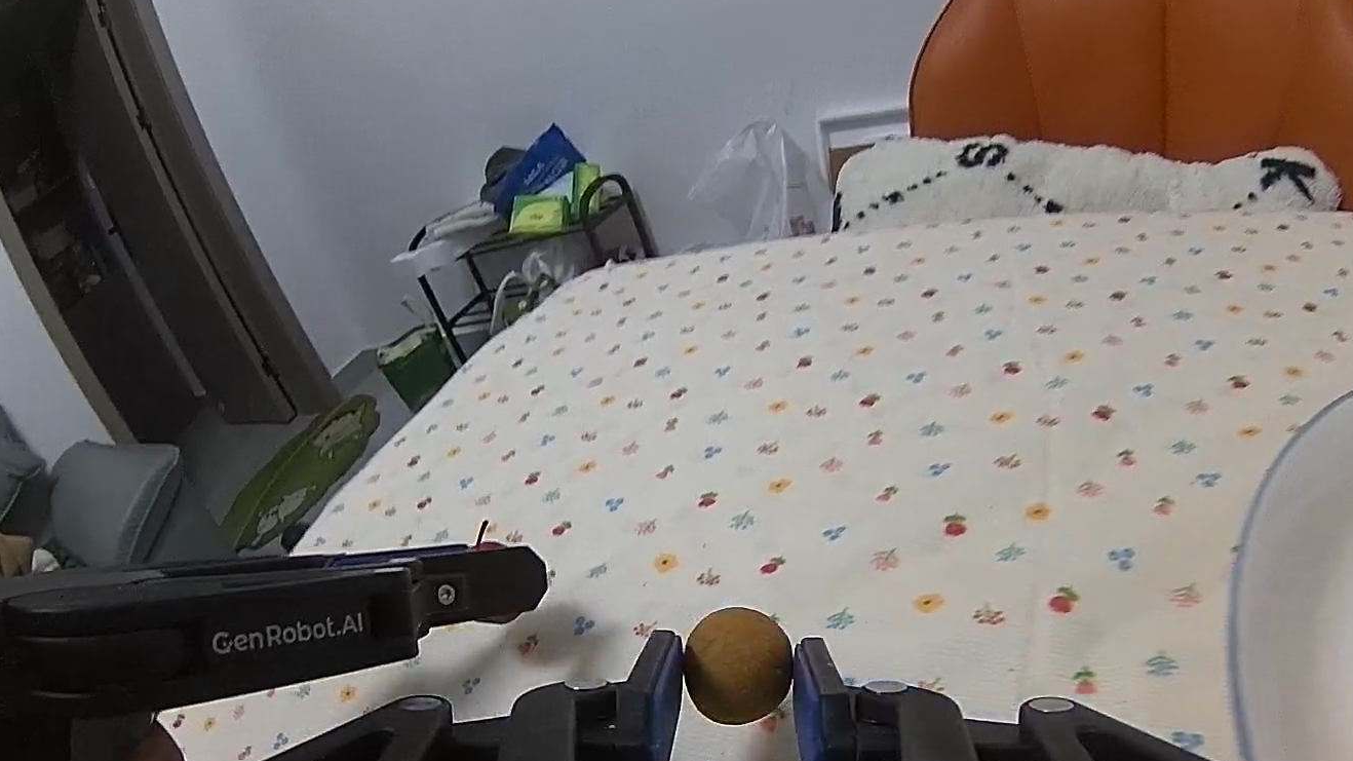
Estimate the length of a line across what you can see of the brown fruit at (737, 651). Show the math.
Actual size ≈ 2.2 cm
Edge pixels: (737, 607), (737, 724)
Size in the image = 724 - 607 = 117 px
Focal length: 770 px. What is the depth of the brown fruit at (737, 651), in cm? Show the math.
Distance from the camera = focal length · actual size / size in the image = 770 · 2.2 / 117 = 14.5 cm
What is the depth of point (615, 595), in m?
0.24
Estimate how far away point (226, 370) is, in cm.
253.6
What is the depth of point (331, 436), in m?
2.28
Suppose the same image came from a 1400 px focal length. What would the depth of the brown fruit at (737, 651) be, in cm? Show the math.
Distance from the camera = focal length · actual size / size in the image = 1400 · 2.2 / 117 = 26.3 cm
